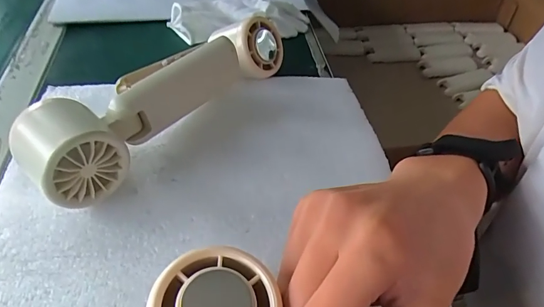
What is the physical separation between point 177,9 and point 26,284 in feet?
1.131

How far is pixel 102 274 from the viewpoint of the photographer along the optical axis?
0.225 meters

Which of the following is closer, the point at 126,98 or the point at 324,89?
the point at 126,98

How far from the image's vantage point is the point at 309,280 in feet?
0.541

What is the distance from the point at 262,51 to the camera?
1.236 feet

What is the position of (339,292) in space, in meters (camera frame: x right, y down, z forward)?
(0.026, 0.054, 0.152)

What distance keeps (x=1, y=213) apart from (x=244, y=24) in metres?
0.237

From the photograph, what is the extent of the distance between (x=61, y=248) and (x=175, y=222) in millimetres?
67

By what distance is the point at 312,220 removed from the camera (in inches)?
7.18

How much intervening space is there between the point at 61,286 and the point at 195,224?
8.0cm

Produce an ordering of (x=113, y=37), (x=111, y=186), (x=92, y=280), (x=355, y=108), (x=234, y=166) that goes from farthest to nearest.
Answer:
(x=113, y=37), (x=355, y=108), (x=234, y=166), (x=111, y=186), (x=92, y=280)

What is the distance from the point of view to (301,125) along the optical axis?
0.332m

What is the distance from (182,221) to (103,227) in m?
0.049

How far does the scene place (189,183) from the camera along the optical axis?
0.275 metres

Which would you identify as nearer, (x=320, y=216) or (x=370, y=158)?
(x=320, y=216)

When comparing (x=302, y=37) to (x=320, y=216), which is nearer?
(x=320, y=216)

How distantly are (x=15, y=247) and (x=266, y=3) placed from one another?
35.7 cm

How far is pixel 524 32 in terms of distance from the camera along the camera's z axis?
31.91 inches

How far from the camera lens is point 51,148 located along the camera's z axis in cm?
24.3

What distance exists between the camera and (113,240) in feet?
0.791

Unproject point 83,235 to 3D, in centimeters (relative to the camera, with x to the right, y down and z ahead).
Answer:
(-11.6, 5.0, 24.2)

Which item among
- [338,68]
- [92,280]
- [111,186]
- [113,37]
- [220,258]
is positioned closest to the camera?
[220,258]

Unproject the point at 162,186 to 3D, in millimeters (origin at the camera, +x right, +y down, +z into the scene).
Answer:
(-76, 23, 275)
